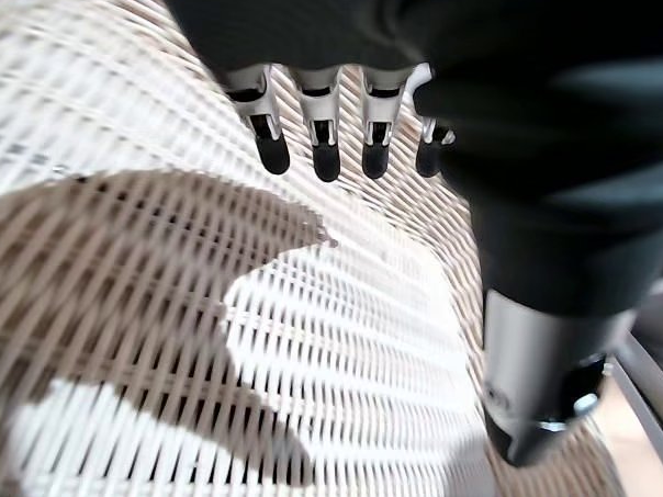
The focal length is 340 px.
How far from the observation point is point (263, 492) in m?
0.112

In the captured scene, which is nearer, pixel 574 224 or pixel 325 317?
pixel 574 224

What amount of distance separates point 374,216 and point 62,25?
194 mm

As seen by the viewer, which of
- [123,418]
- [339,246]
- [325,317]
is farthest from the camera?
[339,246]

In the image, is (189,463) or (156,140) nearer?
(189,463)

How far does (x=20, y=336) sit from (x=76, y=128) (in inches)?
3.05

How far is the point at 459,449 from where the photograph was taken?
0.195 meters

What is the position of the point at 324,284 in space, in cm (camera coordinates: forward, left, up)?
(18.4, 0.4, -2.0)

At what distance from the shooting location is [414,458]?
0.169 metres

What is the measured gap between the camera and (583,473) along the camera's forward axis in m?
0.190

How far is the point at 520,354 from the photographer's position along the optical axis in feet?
0.216

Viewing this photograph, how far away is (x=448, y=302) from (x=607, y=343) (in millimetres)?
220

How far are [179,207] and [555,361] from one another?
0.137 metres

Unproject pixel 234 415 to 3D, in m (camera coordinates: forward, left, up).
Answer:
(0.118, 0.034, -0.059)

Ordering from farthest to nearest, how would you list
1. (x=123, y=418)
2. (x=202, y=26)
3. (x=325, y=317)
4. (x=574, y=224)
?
1. (x=325, y=317)
2. (x=123, y=418)
3. (x=202, y=26)
4. (x=574, y=224)

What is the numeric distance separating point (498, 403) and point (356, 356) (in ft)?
0.341

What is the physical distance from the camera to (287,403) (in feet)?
0.440

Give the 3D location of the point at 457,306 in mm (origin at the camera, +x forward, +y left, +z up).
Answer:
(277, -102, -48)

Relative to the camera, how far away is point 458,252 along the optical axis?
0.987ft

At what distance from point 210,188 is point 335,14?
11.1 centimetres

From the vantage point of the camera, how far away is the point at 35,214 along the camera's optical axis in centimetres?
10.6

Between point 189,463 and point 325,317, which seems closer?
point 189,463

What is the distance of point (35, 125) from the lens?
0.389 feet
